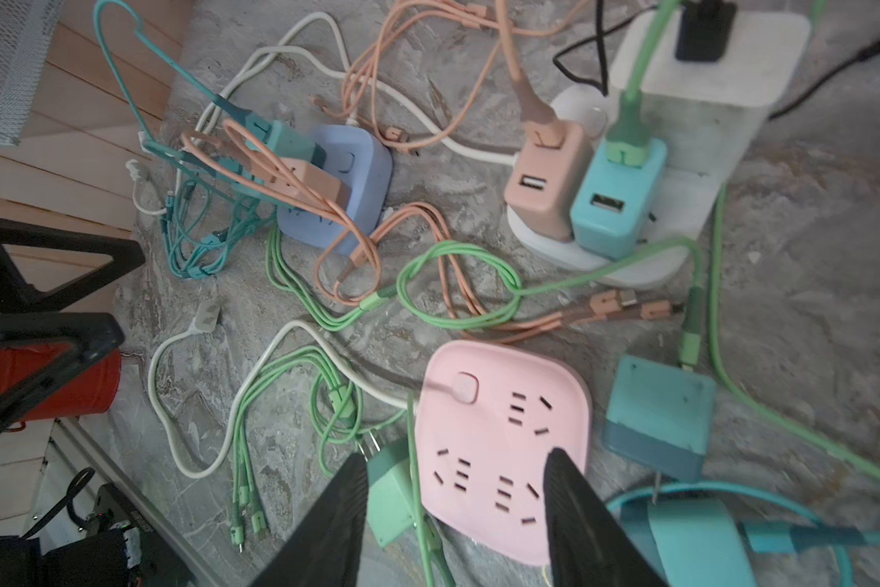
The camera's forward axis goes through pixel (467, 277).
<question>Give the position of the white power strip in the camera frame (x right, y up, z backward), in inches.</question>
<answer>(3.5, 2.2, -4.6)</answer>
